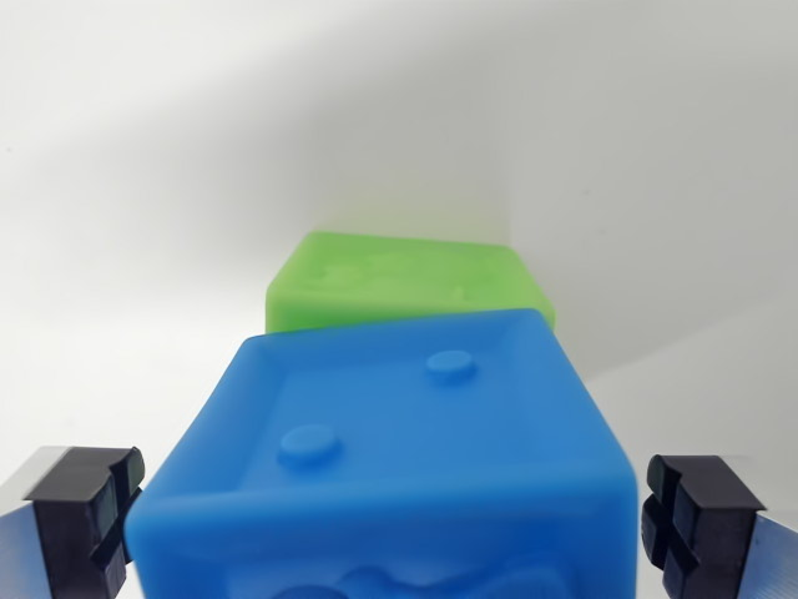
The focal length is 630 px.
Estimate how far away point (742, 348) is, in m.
0.170
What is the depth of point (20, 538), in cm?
9.1
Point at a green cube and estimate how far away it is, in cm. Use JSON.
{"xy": [339, 280], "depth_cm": 12.2}
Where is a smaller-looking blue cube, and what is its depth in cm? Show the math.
Pixel: (425, 458)
Edge pixels: (171, 454), (622, 454)
Apparent span = 622 - 171 = 451 px
Physical span ≈ 5.4 cm
Depth = focal length * physical span / apparent span = 630 * 5.4 / 451 = 7.5 cm
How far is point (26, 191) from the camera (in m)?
0.159
